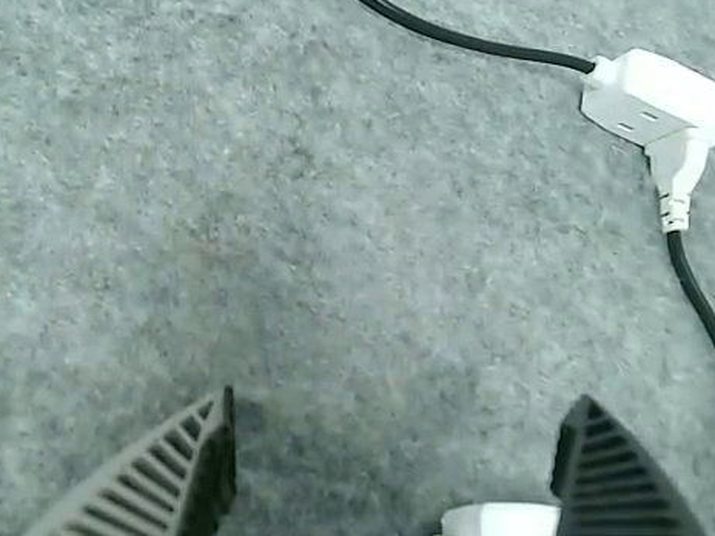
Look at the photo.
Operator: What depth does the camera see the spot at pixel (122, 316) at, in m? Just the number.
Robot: 0.162
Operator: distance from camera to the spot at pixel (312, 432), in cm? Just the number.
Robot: 17.5
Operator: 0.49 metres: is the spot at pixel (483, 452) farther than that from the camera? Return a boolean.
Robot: false
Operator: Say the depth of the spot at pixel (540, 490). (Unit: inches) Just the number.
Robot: 8.0
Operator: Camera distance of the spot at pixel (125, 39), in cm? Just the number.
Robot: 19.5
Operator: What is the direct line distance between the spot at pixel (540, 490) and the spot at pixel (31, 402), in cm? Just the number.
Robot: 14.0
